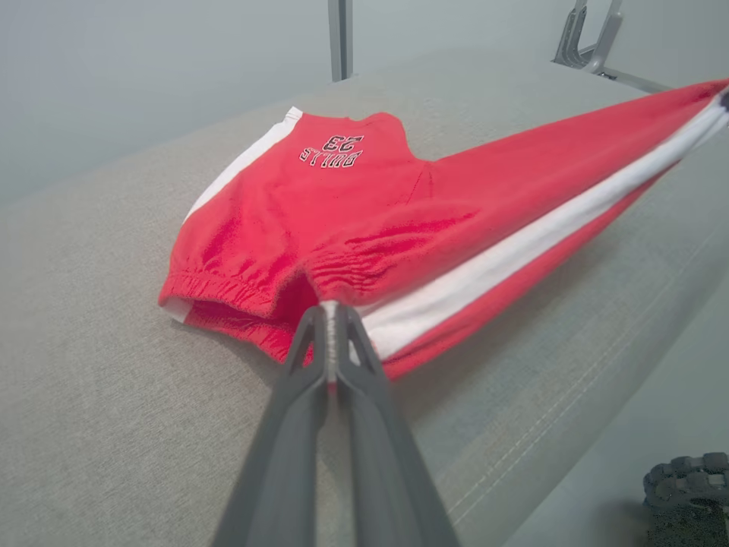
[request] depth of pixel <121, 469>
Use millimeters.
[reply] It's 180 mm away.
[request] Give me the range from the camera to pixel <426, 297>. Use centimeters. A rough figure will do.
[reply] 13 cm or so.
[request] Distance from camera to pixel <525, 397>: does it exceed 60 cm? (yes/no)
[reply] no
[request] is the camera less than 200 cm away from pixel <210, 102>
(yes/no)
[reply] yes
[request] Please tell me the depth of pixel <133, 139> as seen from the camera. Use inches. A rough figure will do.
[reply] It's 26 in away.
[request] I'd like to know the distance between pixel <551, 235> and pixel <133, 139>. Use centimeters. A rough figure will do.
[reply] Straight line: 74 cm.
